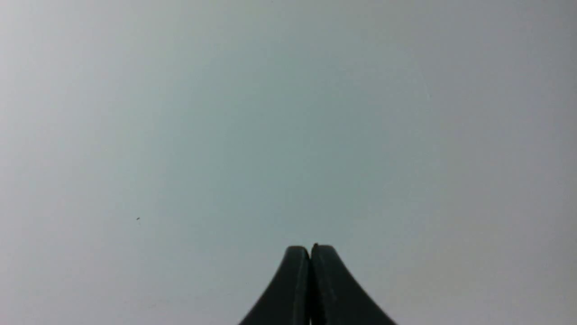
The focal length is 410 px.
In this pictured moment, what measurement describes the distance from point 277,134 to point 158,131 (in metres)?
0.178

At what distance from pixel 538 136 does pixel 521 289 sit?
0.217m

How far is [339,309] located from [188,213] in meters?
0.555

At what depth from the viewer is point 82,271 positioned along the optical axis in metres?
0.603

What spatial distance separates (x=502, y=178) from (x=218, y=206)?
413 mm

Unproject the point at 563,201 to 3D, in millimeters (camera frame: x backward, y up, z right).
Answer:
(-581, -44, 377)

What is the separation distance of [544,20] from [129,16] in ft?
1.961

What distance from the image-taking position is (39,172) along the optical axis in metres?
0.612

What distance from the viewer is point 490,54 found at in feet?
1.931

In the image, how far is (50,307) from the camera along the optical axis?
60.1 cm

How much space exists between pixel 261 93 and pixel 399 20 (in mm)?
225

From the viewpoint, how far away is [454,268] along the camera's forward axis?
58.2 cm

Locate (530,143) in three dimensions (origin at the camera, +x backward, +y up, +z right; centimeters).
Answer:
(-58.6, 3.8, 33.3)

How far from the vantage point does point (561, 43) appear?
585 mm

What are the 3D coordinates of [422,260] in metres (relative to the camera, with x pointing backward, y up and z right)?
(-0.586, -0.129, 0.178)

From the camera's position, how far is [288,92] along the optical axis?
0.605m

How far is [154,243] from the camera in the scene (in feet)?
1.983

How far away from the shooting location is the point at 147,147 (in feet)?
2.013
